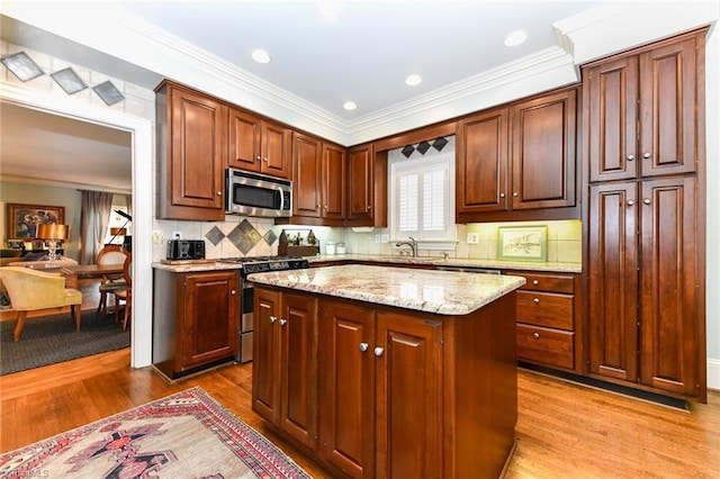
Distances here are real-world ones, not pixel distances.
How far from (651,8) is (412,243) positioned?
277 centimetres

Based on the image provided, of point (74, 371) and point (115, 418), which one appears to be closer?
point (115, 418)

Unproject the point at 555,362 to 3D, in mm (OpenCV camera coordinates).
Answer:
(1546, 976, 2412)

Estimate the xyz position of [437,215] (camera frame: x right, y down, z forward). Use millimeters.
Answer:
(941, -295, 3719)

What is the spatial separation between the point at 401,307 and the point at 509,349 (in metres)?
0.76

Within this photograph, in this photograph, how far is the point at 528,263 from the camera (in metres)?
2.66

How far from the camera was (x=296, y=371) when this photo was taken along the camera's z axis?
1484 mm

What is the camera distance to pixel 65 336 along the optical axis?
345 centimetres

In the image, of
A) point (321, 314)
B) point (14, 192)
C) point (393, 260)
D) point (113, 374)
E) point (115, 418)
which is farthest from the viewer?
point (14, 192)

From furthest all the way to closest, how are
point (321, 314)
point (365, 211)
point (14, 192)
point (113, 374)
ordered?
point (14, 192) > point (365, 211) > point (113, 374) > point (321, 314)

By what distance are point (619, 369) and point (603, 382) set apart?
0.18 m

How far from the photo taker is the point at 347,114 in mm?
3916

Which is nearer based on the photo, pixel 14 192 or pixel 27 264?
pixel 27 264

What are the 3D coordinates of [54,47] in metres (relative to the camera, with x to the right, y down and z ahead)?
(-2.14, -1.34, 2.13)

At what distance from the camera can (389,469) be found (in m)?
1.13

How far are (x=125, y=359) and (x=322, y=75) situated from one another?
129 inches

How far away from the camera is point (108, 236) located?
8.68 meters

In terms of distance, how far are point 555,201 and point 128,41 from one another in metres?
3.61

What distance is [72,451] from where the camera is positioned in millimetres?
1562

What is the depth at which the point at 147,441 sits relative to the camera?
164 cm

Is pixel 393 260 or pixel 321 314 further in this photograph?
pixel 393 260

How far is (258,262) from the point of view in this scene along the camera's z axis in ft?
9.27

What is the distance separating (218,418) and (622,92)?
3475 millimetres
